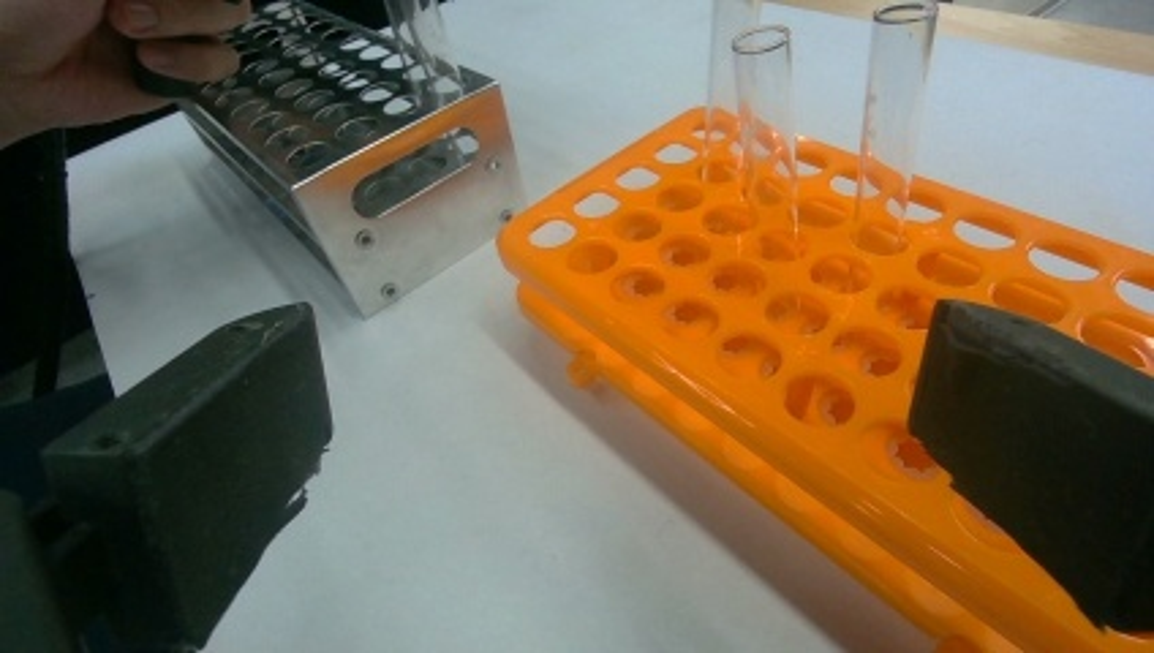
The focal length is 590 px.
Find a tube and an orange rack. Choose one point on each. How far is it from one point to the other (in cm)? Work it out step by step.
Tube: at (883, 170), depth ≈ 17.9 cm
Orange rack: at (744, 319), depth ≈ 17.6 cm
Offset across the image ≈ 6.3 cm
Depth offset = 17.9 − 17.6 = 0.3 cm
Distance = √(offset across the image² + depth offset²) = √(6.3² + 0.3²) = 6.3 cm
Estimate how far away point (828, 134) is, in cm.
32.1
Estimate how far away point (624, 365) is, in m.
0.200
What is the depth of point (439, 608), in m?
0.181
